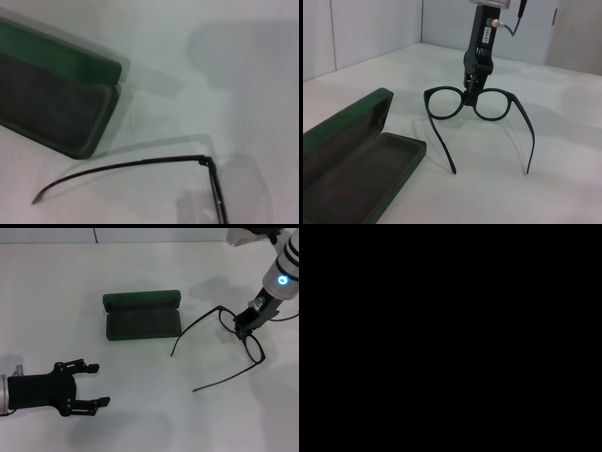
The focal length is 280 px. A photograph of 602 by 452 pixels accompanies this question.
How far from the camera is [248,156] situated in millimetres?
200

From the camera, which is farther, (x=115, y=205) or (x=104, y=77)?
(x=115, y=205)

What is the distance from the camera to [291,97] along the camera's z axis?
19.8 cm

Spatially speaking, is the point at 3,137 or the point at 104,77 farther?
the point at 3,137

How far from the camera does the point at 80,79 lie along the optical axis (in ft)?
0.498

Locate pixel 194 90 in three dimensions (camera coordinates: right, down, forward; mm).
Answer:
(31, -17, 209)

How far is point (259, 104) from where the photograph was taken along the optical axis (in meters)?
0.201

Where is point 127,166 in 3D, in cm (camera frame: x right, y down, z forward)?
(-1.9, 4.1, 21.6)

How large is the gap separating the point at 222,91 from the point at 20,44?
0.134 m

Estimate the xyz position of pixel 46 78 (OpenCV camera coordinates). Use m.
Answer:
(-0.084, -0.027, 0.224)

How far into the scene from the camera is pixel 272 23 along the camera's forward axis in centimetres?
20.0

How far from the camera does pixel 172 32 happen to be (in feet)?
0.701

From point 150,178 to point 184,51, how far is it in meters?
0.098

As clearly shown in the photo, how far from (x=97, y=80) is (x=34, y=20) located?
0.111 metres

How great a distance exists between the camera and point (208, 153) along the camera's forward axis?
20.5 centimetres

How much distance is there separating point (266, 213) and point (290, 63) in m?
0.105

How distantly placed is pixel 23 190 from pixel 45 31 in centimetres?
13.1

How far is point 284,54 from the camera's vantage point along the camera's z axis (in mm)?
199

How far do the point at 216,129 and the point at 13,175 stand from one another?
0.168 meters

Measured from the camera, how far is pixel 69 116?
21.9 centimetres
